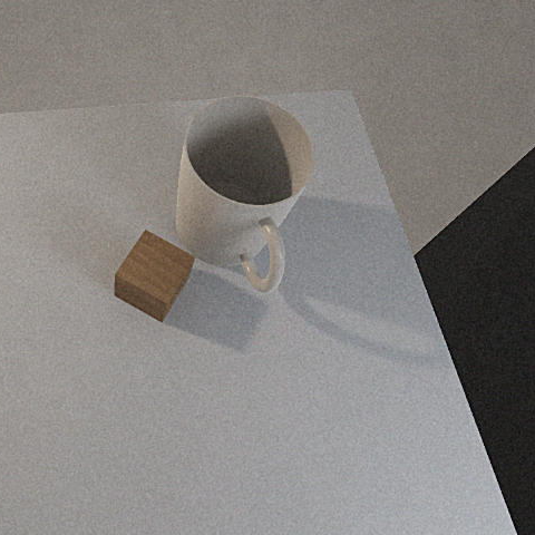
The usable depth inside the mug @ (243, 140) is 0.105 m.
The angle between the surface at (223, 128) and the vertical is 2 degrees.
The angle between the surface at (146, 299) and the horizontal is 89 degrees.
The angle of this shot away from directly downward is 28 degrees.
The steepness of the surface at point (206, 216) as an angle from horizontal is 88 degrees.
